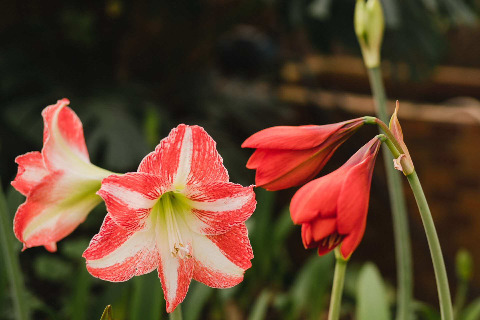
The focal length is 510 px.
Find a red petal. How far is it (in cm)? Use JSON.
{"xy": [293, 136], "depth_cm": 42.8}
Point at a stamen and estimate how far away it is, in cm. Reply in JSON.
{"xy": [172, 228], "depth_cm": 48.2}
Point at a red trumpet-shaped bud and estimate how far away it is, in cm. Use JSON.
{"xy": [337, 204], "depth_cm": 38.8}
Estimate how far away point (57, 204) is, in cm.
49.1
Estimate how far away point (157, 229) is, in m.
0.474
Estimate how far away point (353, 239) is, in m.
0.385
